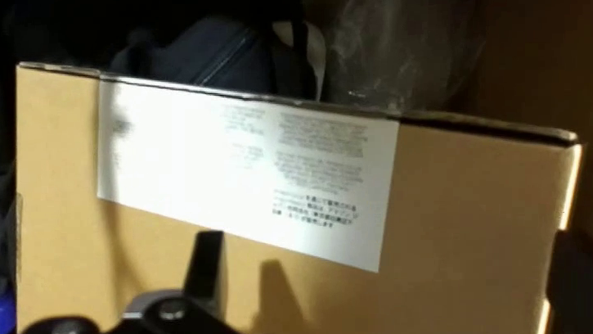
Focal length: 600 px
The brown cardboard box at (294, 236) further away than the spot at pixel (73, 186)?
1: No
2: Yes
1
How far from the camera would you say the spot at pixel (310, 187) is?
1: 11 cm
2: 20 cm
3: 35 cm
2
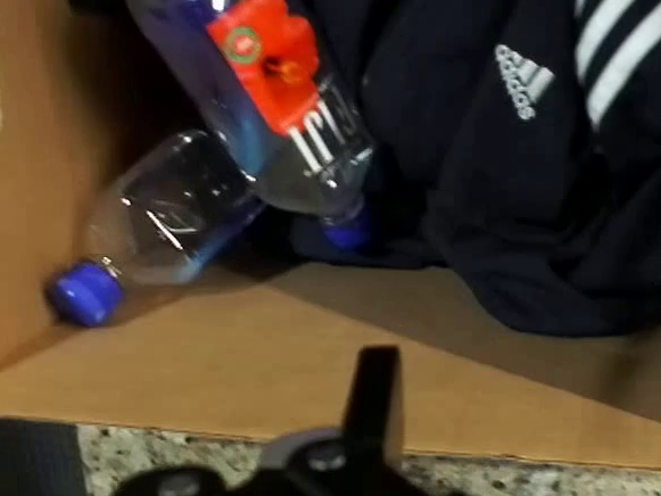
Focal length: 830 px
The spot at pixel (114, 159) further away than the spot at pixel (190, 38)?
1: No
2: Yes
2
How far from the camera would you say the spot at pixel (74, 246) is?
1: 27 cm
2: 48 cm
2
